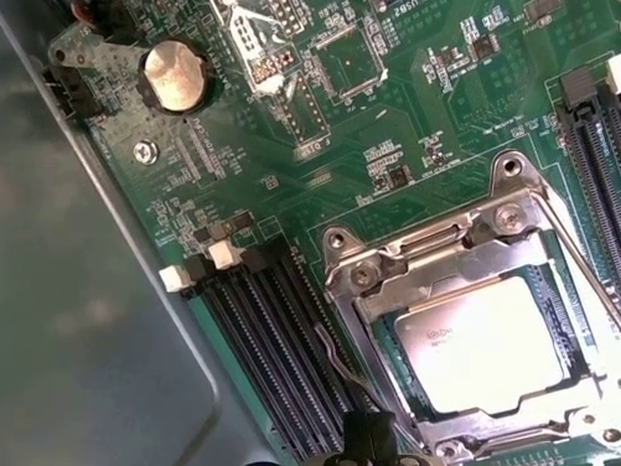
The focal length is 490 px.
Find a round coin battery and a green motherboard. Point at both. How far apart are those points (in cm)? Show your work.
Round coin battery: at (171, 74), depth ≈ 14.6 cm
Green motherboard: at (431, 97), depth ≈ 13.6 cm
Difference in the image plane ≈ 7.7 cm
Depth difference = 14.6 − 13.6 = 1.0 cm
Straight-line distance = √(difference in the image plane² + depth difference²) = √(7.7² + 1.0²) = 7.8 cm
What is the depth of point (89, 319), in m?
0.14
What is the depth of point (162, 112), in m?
0.15
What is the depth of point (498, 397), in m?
0.15
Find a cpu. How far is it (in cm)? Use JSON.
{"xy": [495, 345], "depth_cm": 14.9}
